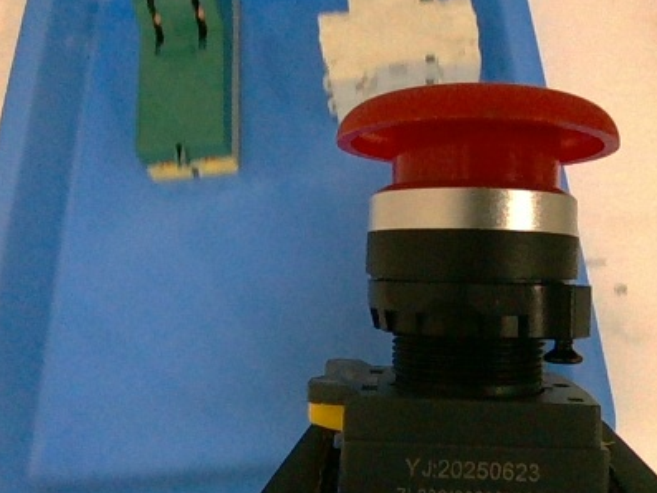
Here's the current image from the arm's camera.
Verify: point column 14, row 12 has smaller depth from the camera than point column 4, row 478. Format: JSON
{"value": false}
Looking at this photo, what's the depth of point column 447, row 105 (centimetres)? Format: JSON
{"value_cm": 7.8}
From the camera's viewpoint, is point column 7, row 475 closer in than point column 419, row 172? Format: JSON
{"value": false}
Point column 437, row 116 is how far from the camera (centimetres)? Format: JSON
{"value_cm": 7.8}
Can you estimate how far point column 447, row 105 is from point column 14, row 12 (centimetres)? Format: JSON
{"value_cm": 40.2}
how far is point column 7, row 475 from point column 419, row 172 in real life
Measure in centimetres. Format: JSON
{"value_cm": 25.2}
